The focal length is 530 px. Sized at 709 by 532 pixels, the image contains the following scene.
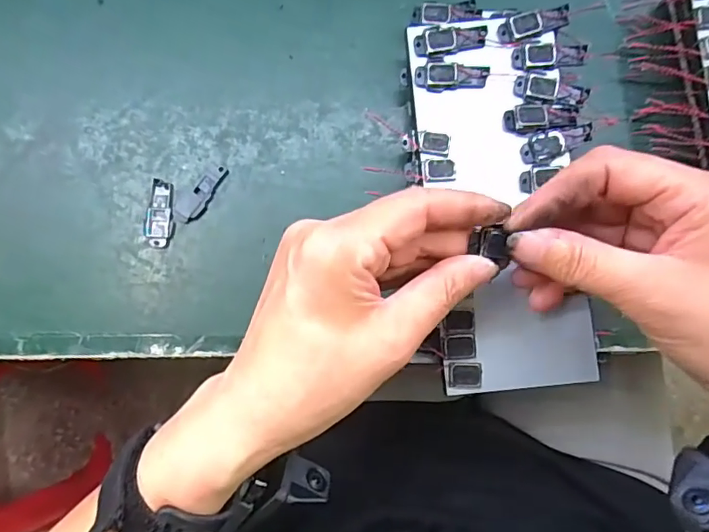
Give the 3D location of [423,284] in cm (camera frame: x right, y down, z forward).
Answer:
(2.8, 0.8, 21.9)

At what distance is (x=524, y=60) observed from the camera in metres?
0.29

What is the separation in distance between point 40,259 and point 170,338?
92mm

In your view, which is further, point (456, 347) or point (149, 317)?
point (149, 317)

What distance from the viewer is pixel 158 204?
1.034 ft

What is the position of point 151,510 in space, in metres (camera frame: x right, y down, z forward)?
(-0.083, 0.100, 0.218)

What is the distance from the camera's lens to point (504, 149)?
0.29 metres

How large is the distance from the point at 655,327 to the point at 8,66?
0.38m

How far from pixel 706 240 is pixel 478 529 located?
0.705 ft

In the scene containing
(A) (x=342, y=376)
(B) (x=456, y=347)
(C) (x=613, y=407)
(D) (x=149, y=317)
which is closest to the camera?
(A) (x=342, y=376)

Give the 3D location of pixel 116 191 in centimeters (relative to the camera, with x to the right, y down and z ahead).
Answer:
(-14.1, -4.5, 31.6)

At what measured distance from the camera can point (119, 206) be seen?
1.033ft

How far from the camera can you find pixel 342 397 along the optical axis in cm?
20.6

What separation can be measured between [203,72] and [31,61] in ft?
0.35

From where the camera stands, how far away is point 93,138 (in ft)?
1.05

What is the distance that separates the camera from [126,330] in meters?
0.31

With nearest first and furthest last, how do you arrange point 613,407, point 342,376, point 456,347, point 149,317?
1. point 342,376
2. point 456,347
3. point 149,317
4. point 613,407

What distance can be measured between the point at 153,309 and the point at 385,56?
0.20 metres

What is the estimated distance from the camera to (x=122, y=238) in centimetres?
31.4

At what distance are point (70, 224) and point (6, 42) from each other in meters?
0.12

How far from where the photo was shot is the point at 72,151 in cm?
32.0

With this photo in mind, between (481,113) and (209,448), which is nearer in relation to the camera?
(209,448)
